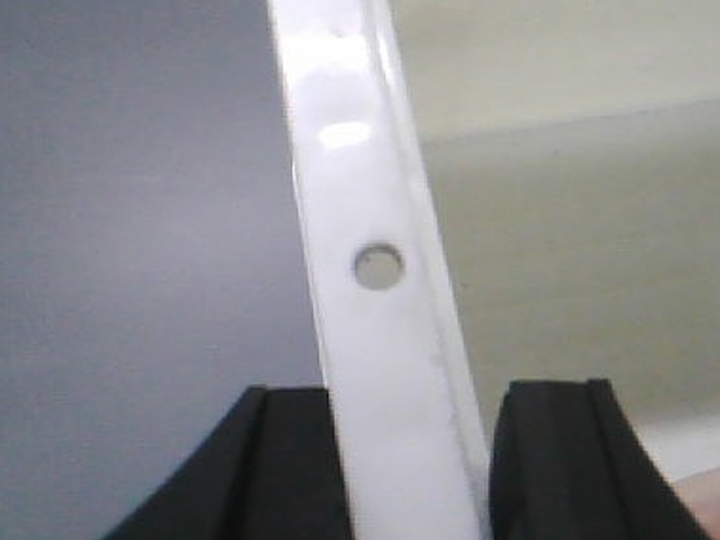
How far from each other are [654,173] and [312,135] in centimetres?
26.8

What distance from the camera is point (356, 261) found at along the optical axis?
112 millimetres

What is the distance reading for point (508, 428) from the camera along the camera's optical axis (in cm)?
10.0

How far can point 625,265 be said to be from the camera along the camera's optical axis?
0.341 metres

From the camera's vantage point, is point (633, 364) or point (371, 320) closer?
point (371, 320)

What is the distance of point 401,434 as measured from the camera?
103mm

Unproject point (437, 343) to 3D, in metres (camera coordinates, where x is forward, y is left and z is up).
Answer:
(0.107, -0.009, -0.008)

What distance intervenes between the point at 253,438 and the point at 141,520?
0.017 meters

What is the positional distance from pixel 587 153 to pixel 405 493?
0.912ft

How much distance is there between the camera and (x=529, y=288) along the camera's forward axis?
337 mm

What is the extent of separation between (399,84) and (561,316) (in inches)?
8.98

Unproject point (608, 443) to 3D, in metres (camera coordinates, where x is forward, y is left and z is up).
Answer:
(0.097, -0.026, -0.018)

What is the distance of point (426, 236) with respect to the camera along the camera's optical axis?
11.3cm

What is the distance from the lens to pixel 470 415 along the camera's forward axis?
10.6 cm

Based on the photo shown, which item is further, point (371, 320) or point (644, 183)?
point (644, 183)

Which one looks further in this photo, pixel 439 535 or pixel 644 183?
pixel 644 183

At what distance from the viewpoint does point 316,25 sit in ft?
0.390

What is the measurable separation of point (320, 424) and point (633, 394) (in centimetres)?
23.3

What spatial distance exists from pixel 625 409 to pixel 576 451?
229 mm

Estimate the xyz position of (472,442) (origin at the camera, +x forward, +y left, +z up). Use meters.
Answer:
(0.104, -0.012, -0.019)

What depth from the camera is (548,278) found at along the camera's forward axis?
1.109 feet
